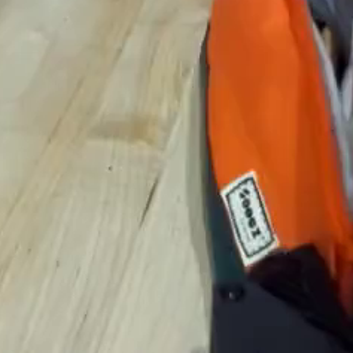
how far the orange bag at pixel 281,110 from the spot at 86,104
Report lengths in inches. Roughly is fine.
6 inches

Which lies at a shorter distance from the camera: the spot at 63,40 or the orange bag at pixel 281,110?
the orange bag at pixel 281,110

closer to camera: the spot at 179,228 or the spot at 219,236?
the spot at 219,236

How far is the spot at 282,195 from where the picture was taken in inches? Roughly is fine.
8 inches

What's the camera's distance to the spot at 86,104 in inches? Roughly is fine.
13 inches

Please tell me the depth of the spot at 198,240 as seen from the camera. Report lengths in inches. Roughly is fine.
11 inches

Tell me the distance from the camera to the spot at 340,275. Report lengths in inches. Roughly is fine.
7 inches

